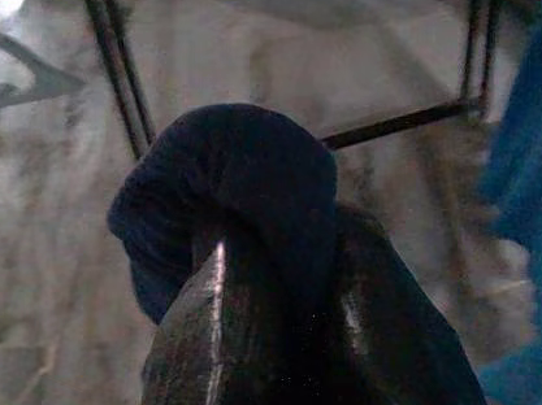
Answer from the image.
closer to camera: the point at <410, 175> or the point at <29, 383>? The point at <29, 383>
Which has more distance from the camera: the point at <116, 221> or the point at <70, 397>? The point at <70, 397>
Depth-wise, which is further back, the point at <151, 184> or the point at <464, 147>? The point at <464, 147>
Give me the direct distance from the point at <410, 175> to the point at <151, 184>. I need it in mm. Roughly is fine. 854 millimetres
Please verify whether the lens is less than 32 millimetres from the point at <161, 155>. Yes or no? No
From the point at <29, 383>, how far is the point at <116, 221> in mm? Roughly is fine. 714 millimetres
